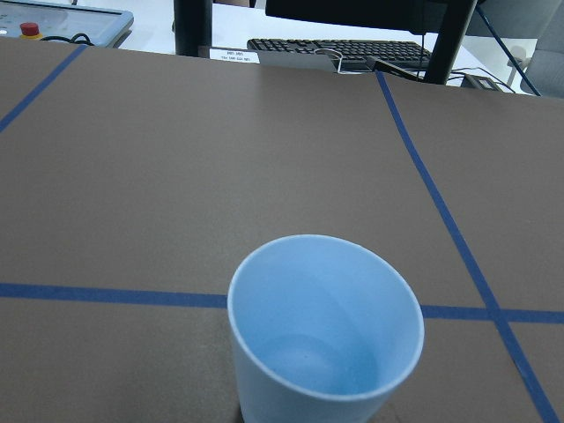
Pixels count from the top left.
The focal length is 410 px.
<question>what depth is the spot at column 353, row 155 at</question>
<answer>The spot at column 353, row 155 lies at roughly 0.407 m from the camera.</answer>
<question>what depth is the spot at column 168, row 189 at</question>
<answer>The spot at column 168, row 189 lies at roughly 0.332 m from the camera.</answer>
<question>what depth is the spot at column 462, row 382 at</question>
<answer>The spot at column 462, row 382 lies at roughly 0.231 m from the camera.</answer>
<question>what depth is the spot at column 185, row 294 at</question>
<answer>The spot at column 185, row 294 lies at roughly 0.255 m from the camera.</answer>
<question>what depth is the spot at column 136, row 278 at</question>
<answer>The spot at column 136, row 278 lies at roughly 0.259 m from the camera.</answer>
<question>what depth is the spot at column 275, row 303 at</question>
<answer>The spot at column 275, row 303 lies at roughly 0.199 m from the camera.</answer>
